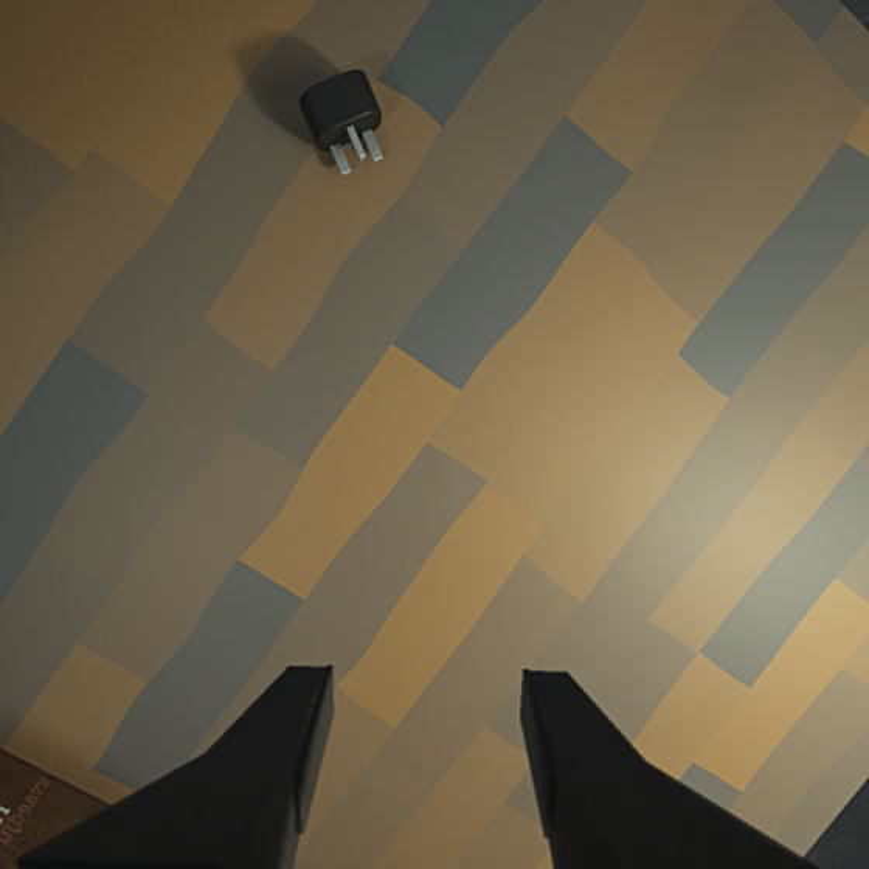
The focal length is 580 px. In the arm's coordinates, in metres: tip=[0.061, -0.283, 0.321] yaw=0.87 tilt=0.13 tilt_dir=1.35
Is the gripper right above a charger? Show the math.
Charger: at (343, 115)
Going straight down, the gripper lands at: (380, 433)
Gap right in the image ≈ -0.023 m
Gap up in the image ≈ 0.192 m
Image right, in the arm's axes = (cos(yaw), sin(yaw)) = (cos(0.87), sin(0.87)) = (0.645, 0.764)
Image up, in the arm's axes = (-sin(yaw), cos(yaw)) = (-0.764, 0.645)
Move = gap right · image right + gap up · image up = -0.023 · (0.645, 0.764) + 0.192 · (-0.764, 0.645) = (-0.162, 0.106) m
New position = tip + move = (0.061, -0.283) + (-0.162, 0.106) = (-0.101, -0.177) m
Distance to move = √((-0.162)² + 0.106²) = 0.194 m
Lined up (within 0.02 m)? 0.194 ≥ 0.02, so no
